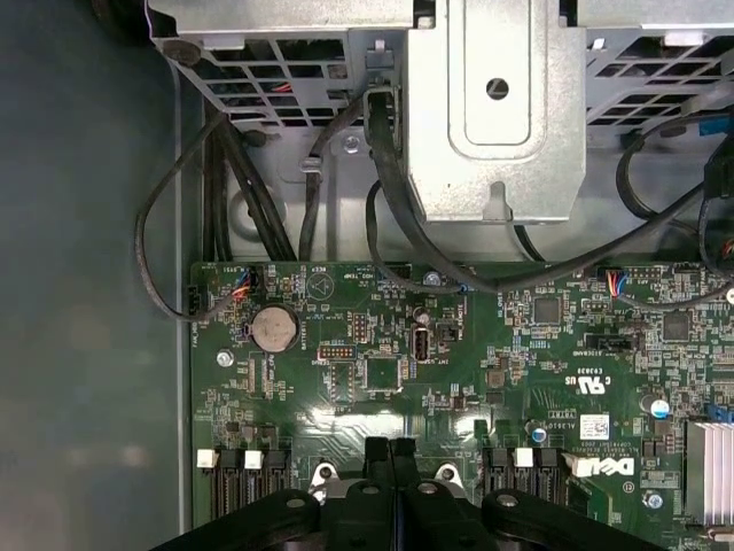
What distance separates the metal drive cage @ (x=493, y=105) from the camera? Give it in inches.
4.8 inches
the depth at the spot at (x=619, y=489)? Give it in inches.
8.1 inches
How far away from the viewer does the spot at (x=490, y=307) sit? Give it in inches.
8.1 inches
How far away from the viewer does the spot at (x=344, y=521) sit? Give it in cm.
9.4 centimetres
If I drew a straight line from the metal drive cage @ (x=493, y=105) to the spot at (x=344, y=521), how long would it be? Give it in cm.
10.9 centimetres
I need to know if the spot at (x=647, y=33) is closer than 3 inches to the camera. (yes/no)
No
